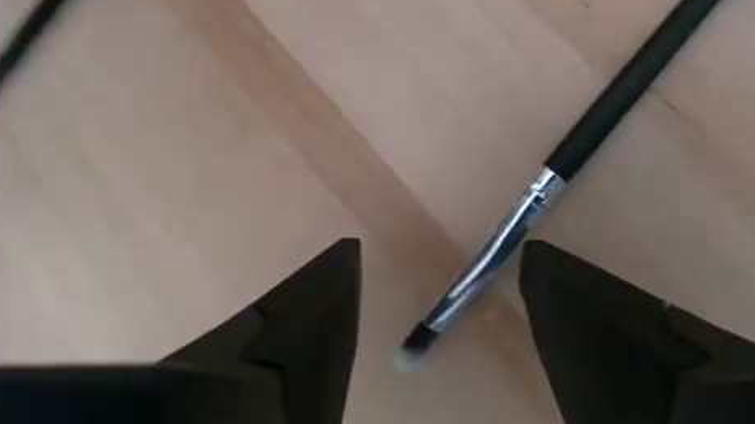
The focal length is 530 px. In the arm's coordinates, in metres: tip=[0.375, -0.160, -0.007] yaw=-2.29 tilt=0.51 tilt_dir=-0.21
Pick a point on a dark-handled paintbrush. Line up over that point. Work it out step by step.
Dark-handled paintbrush: at (638, 59)
Spot straight below the gripper: (446, 266)
Gap right in the picture ≈ 0.037 m
Gap up in the picture ≈ 0.039 m
Picture right, in the arm's axes = (cos(yaw), sin(yaw)) = (cos(-2.29), sin(-2.29)) = (-0.659, -0.752)
Picture up, in the arm's axes = (-sin(yaw), cos(yaw)) = (0.752, -0.659)
Move = gap right × picture right + gap up × picture up = 0.037 × (-0.659, -0.752) + 0.039 × (0.752, -0.659) = (0.005, -0.054) m
New position = tip + move = (0.375, -0.160) + (0.005, -0.054) = (0.380, -0.214) m
Distance to move = √(0.005² + (-0.054)²) = 0.054 m
Lined up already (within 0.02 m)? 0.054 ≥ 0.02, so no
